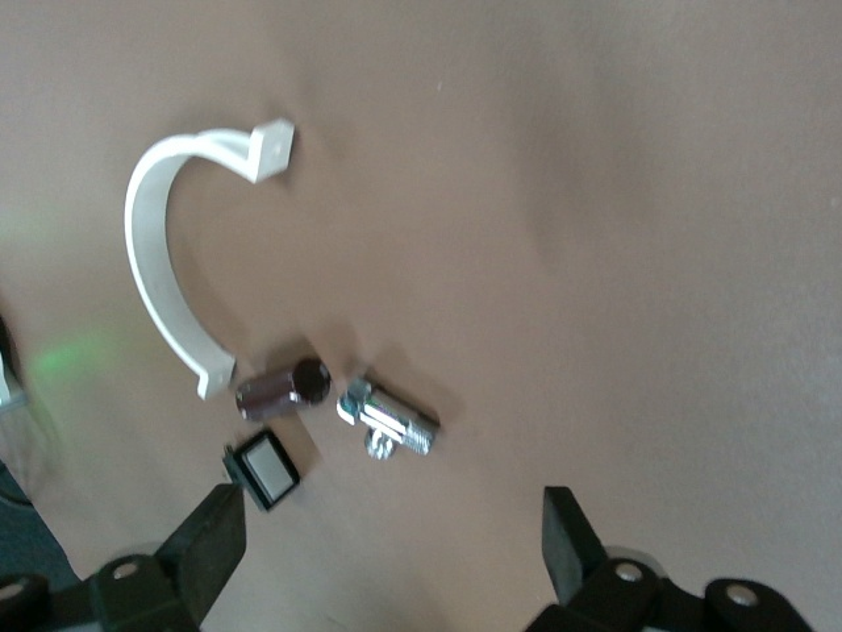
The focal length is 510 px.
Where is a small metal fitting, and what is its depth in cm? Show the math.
Pixel: (396, 424)
Opposite edges: (339, 398), (426, 453)
Apparent size = sqrt((426 - 339)**2 + (453 - 398)**2) = 103 px
Real size ~ 5.9 cm
Depth = focal length * real size / apparent size = 510 * 5.9 / 103 = 29.2 cm
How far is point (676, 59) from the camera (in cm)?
17.9
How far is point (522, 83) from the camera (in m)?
0.205
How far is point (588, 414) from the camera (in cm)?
25.2
